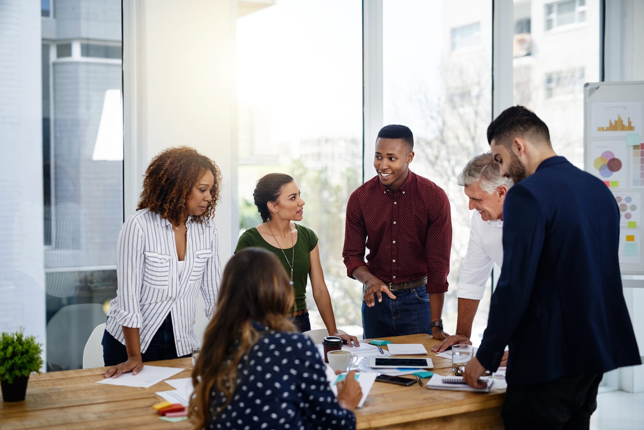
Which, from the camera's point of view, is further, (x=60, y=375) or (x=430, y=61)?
(x=430, y=61)

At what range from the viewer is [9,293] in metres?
3.28

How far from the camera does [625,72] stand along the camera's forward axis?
4613 millimetres

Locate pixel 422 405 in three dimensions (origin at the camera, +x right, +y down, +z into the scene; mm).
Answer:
(309, 587, 1793)

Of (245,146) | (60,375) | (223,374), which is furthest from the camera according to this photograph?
(245,146)

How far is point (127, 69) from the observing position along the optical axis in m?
3.49

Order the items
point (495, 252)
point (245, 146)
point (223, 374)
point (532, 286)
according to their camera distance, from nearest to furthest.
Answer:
1. point (223, 374)
2. point (532, 286)
3. point (495, 252)
4. point (245, 146)

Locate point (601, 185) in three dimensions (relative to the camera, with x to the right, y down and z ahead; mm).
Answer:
(893, -95, 1854)

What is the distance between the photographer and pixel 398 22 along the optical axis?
424cm

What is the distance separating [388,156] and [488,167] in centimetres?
85

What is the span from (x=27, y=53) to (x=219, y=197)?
5.07ft

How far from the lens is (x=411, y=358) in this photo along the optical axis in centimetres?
231

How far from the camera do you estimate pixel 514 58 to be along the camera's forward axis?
182 inches

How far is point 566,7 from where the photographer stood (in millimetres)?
4691

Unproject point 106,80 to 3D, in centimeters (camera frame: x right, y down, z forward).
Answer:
(-129, -81, 348)

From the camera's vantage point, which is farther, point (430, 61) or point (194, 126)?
point (430, 61)

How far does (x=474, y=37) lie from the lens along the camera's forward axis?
4.50m

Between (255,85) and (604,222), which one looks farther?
(255,85)

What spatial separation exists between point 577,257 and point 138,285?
161 centimetres

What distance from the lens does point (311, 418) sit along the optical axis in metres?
1.51

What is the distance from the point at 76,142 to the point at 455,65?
277 centimetres

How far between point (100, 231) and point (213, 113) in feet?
3.24

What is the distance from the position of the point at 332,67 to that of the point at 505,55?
142 centimetres
